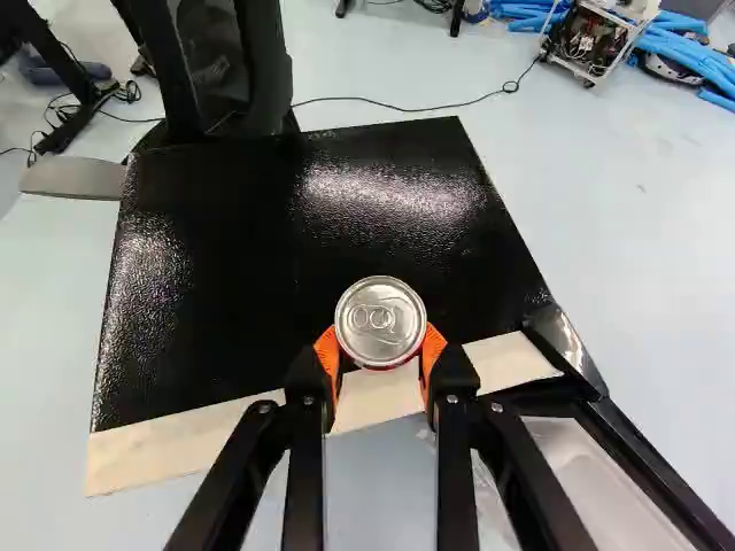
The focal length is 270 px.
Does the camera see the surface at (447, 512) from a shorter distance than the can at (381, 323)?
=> Yes
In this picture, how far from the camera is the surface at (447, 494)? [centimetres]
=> Approximately 8.9 cm
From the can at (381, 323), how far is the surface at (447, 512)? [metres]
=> Approximately 0.101 m
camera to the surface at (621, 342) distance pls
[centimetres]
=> Approximately 116.3 cm
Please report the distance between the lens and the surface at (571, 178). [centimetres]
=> Approximately 154.6 cm
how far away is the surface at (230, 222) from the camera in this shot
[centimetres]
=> Approximately 33.1 cm
